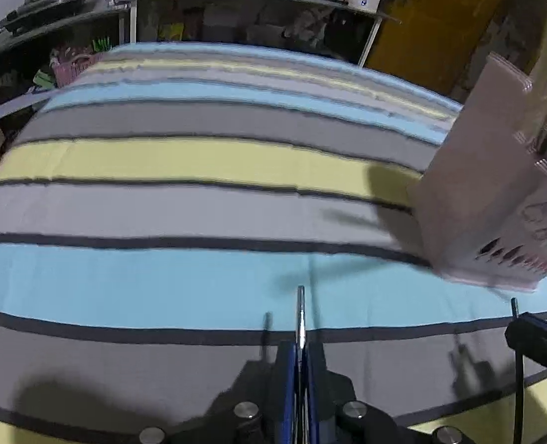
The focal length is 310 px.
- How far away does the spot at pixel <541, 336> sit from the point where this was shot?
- It's roughly 0.100m from the lens.
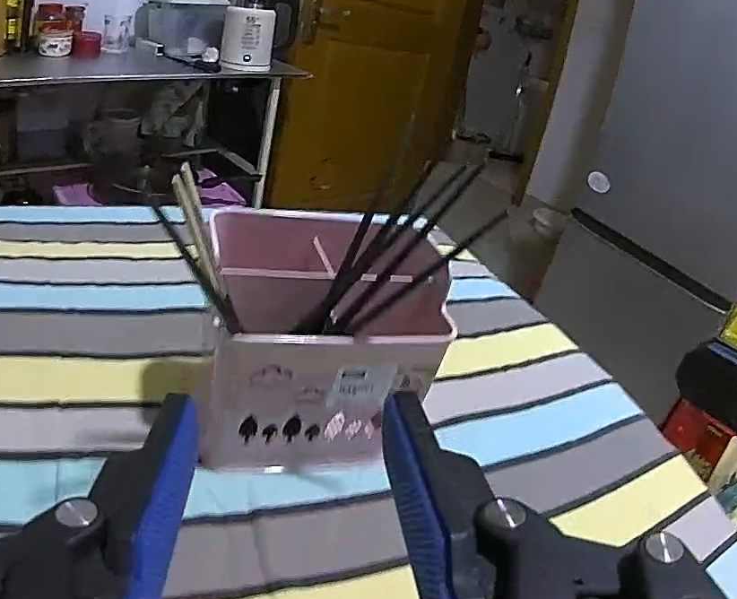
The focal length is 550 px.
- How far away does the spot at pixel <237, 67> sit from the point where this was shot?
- It's roughly 1.361m from the lens.
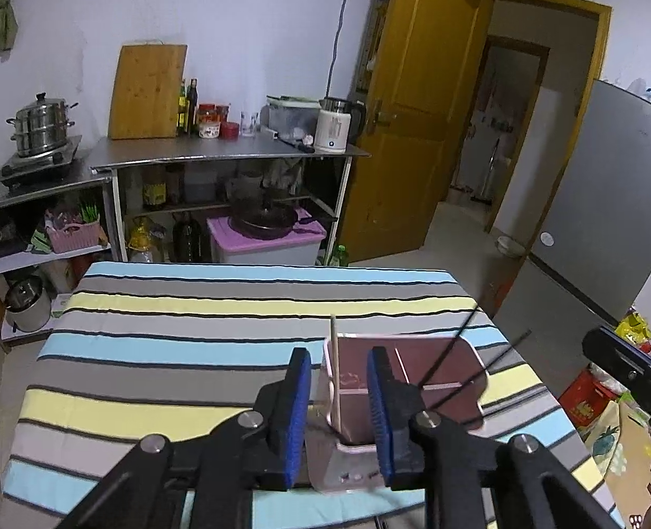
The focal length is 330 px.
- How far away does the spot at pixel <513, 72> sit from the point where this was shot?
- It's roughly 2.600m from the lens.
